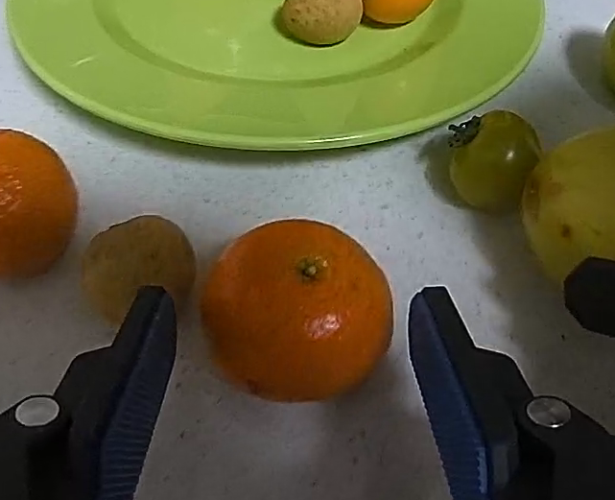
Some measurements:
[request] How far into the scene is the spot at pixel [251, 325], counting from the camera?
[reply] Along the camera's viewing axis, the spot at pixel [251, 325] is 4.6 inches out.
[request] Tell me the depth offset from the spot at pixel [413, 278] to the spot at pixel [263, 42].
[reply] With the spot at pixel [413, 278] set to zero depth, the spot at pixel [263, 42] sits at 1.8 inches.
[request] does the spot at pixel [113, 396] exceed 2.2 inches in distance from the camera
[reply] Yes.
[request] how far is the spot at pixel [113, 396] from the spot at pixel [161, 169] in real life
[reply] From the spot at pixel [161, 169] to the spot at pixel [113, 396] it is 4.1 inches.
